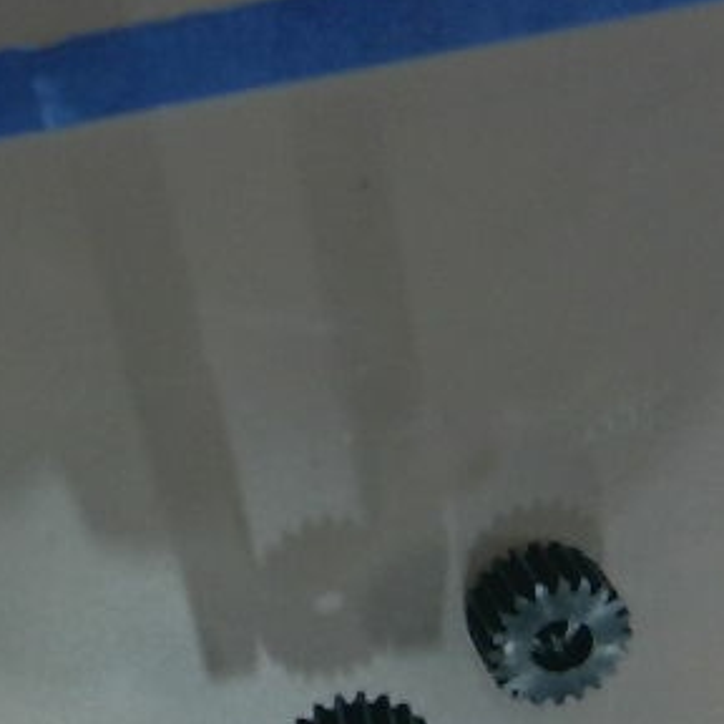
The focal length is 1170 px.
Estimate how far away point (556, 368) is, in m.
0.160
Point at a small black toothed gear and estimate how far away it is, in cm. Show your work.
Location: (549, 622)
Edge pixels: (506, 557), (587, 687)
Size in pixels = sqrt((587 - 506)^2 + (687 - 557)^2) = 153 px
Actual size ≈ 2.2 cm
Depth = focal length * actual size / size in pixels = 1170 * 2.2 / 153 = 16.8 cm
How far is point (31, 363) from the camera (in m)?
0.149
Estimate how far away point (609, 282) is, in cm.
15.6
